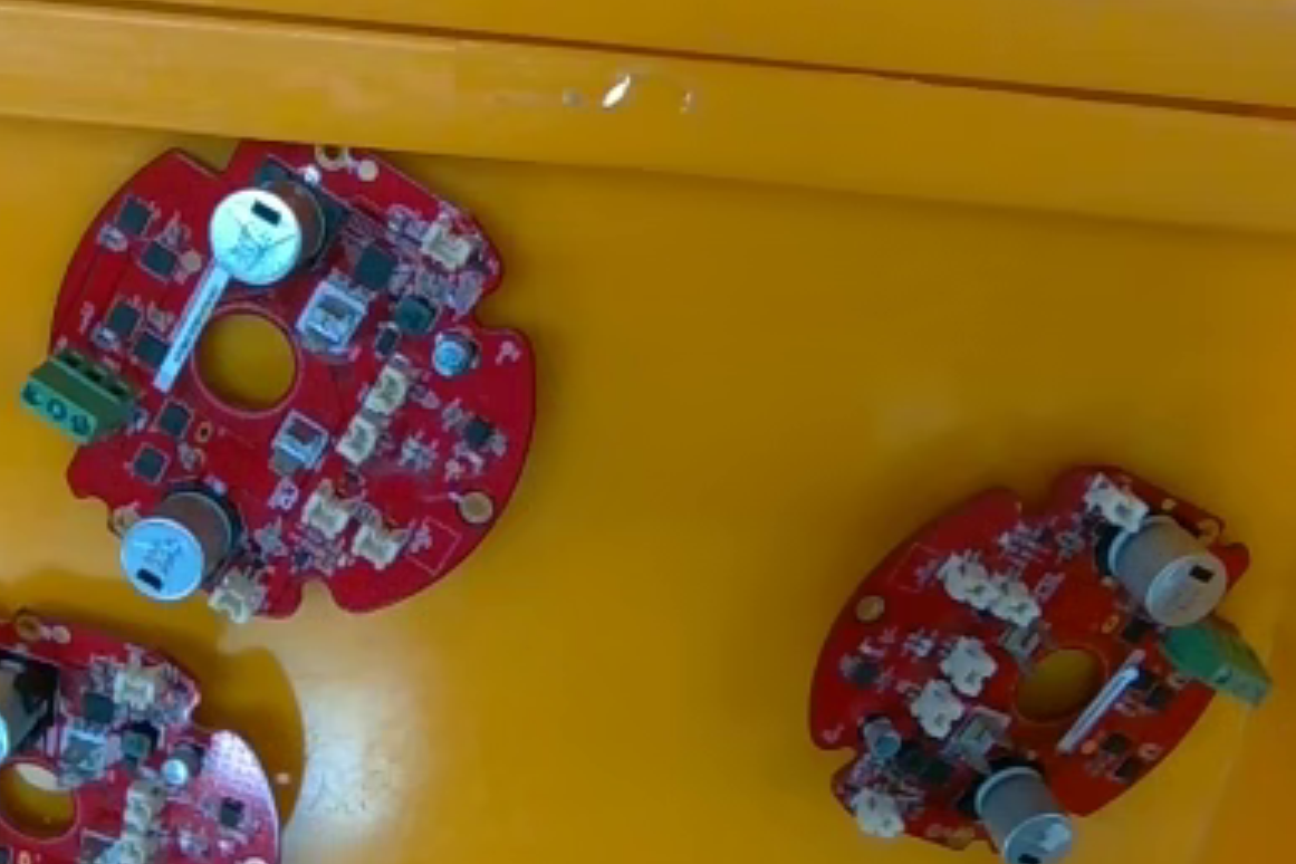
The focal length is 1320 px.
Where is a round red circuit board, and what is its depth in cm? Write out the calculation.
Location: (899, 681)
Edge pixels: (841, 801), (1208, 515)
Apparent span = √((1208 − 841)² + (801 − 515)²) = 465 px
True span ≈ 9.4 cm
Distance = focal length × true span ÷ apparent span = 1320 × 9.4 ÷ 465 = 26.7 cm
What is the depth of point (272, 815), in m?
0.271
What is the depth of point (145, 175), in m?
0.232
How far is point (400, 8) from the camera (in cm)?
16.5
